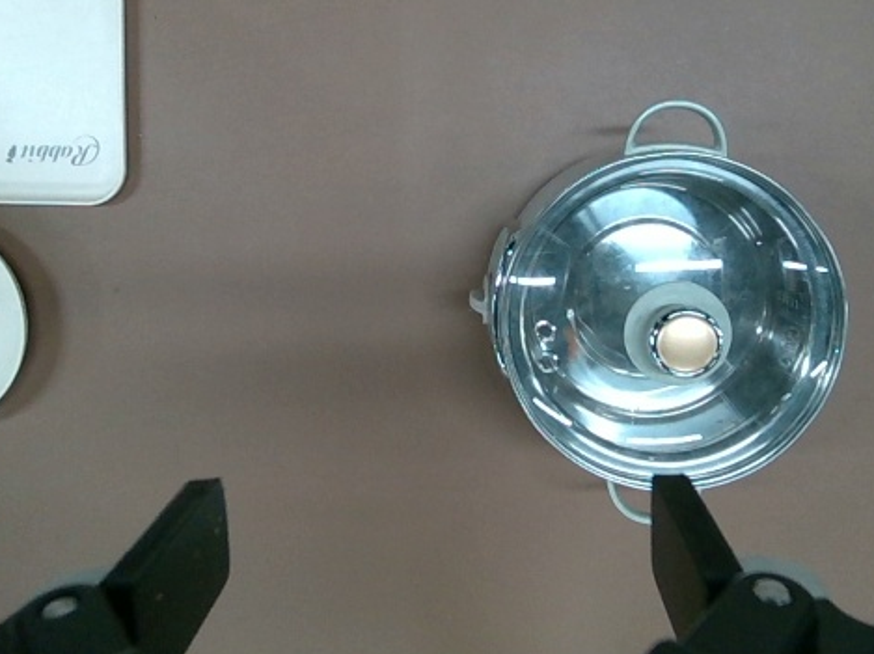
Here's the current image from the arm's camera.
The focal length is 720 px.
### To get my fingers lined up with the pot at <662, 302>, which way and how far do I move sideways? Report lengths in m. Format: JSON Positive means right.
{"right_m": 0.128}

